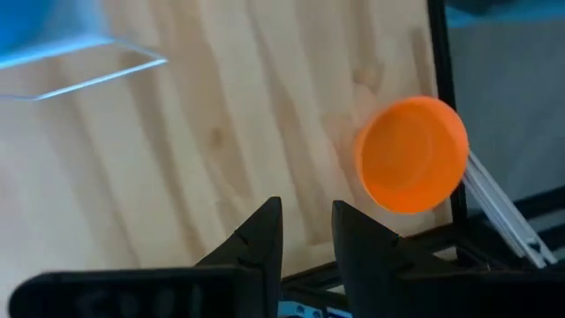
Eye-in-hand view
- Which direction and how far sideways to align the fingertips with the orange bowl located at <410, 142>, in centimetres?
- Right 13.1 centimetres
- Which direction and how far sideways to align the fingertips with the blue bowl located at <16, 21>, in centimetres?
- Left 24.6 centimetres
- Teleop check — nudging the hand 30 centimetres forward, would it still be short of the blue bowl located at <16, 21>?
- No
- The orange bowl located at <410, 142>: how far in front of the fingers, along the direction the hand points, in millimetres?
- 213 millimetres
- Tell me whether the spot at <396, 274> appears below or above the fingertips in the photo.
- Below
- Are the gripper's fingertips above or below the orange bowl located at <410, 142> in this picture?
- Below
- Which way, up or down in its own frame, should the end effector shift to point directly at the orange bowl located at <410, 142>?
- Down
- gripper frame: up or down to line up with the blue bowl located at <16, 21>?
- Up
